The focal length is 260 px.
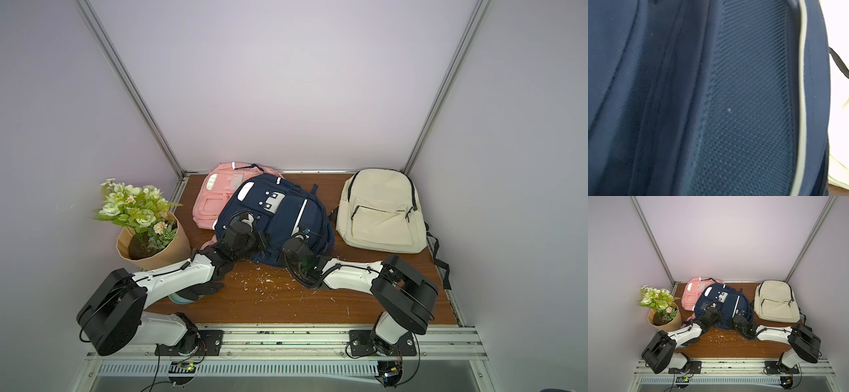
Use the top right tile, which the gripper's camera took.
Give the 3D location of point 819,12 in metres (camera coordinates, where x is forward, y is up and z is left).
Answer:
(0.199, 0.059, -0.070)

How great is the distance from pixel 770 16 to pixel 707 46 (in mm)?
59

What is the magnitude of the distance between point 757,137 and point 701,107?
38mm

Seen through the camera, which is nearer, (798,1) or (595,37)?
(595,37)

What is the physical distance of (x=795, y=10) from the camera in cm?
17.4

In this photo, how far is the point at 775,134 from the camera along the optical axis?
14.3 cm

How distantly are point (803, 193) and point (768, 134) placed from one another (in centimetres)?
3.9

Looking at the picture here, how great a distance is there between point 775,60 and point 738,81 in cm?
3.4

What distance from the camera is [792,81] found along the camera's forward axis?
16.0 centimetres

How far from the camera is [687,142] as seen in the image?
0.099 metres

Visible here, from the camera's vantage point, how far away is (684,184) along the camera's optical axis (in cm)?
9.2

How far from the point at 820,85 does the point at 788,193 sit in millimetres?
71

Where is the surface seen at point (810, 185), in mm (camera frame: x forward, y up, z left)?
(160, -43, -46)

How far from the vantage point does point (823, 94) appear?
0.185 metres

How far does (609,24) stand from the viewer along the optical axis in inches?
3.80

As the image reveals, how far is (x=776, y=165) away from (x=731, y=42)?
6.1 centimetres

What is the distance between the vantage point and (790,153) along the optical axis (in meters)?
0.151

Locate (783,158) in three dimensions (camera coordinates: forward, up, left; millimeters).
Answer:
(146, -27, -31)

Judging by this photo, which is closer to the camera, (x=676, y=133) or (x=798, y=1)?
(x=676, y=133)

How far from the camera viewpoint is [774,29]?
0.156 meters
